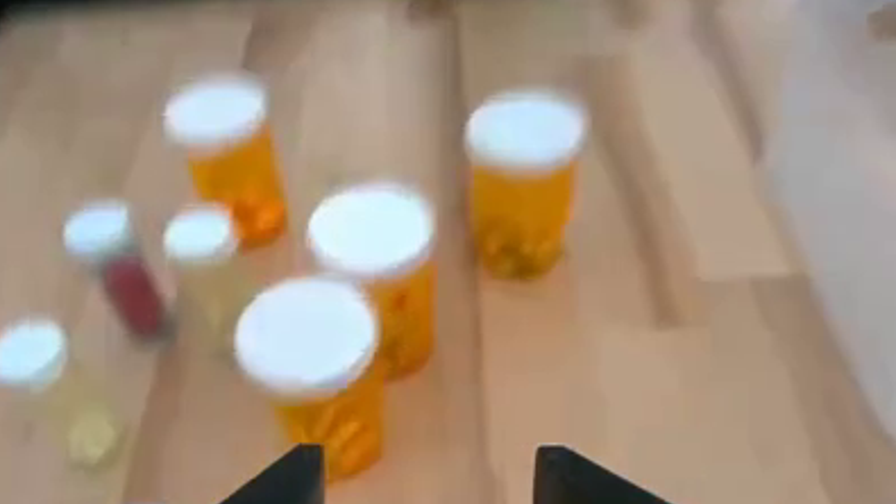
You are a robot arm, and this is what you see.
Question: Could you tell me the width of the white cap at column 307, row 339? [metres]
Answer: 0.045m.

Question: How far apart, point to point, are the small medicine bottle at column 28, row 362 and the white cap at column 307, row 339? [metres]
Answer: 0.096m.

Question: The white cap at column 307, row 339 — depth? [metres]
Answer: 0.231m.

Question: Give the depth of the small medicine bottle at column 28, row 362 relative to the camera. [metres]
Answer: 0.246m.

